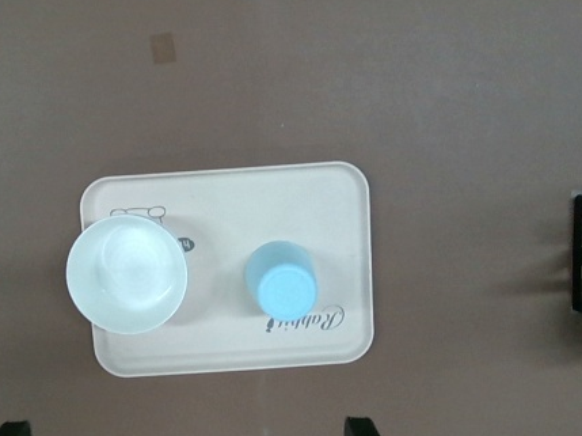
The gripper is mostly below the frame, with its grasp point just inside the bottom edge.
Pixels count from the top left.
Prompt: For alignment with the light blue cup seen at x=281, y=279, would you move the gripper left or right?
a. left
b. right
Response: b

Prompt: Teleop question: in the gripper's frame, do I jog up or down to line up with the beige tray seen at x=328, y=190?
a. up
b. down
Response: a

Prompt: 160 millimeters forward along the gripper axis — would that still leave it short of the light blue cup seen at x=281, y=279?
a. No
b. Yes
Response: b

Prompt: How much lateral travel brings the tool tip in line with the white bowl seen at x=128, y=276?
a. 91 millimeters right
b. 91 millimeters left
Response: b

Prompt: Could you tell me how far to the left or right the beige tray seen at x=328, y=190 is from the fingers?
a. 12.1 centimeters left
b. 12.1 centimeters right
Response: b

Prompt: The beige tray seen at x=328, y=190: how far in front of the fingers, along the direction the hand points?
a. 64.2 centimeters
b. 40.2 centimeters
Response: b

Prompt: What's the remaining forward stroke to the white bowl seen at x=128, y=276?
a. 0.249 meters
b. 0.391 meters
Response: b

